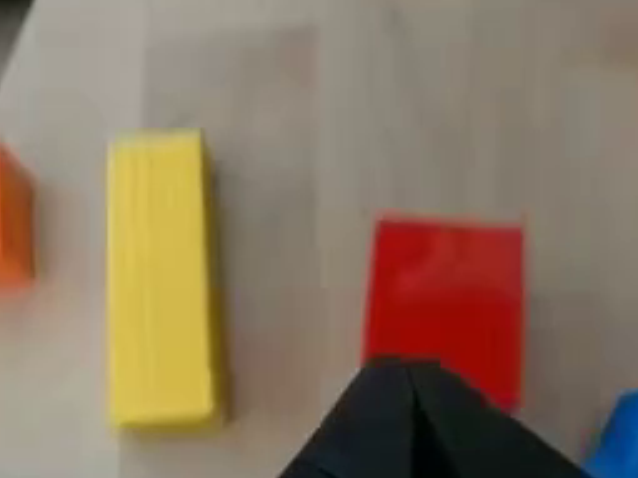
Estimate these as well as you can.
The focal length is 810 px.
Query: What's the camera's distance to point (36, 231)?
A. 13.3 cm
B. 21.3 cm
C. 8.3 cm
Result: B. 21.3 cm
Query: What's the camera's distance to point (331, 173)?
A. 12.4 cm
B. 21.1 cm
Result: B. 21.1 cm
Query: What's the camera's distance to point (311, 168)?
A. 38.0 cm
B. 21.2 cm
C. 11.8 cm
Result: B. 21.2 cm
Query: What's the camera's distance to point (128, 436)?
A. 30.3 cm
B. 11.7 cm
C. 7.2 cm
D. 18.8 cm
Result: D. 18.8 cm
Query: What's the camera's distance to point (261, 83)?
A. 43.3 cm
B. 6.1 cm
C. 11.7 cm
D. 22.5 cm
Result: D. 22.5 cm
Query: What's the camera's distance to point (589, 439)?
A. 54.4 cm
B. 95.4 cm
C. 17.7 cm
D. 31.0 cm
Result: C. 17.7 cm
